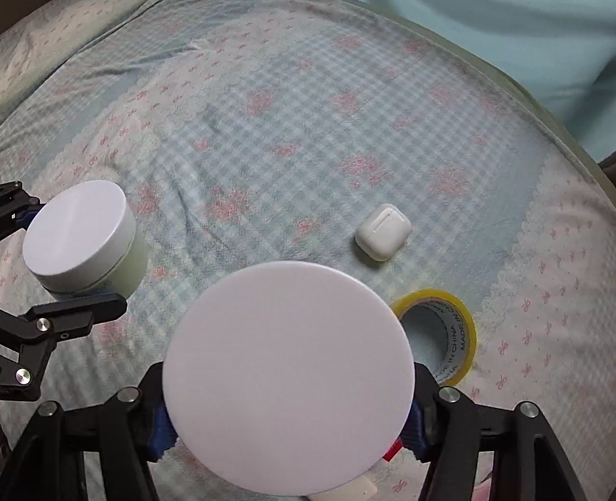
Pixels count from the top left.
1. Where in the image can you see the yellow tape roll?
column 454, row 340
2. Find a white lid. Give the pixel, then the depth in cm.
column 288, row 374, 6.7 cm
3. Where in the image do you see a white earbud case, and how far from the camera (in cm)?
column 384, row 231, 26.7 cm
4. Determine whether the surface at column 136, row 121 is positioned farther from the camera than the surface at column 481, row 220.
Yes.
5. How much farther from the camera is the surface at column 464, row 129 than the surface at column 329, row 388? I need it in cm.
23.9
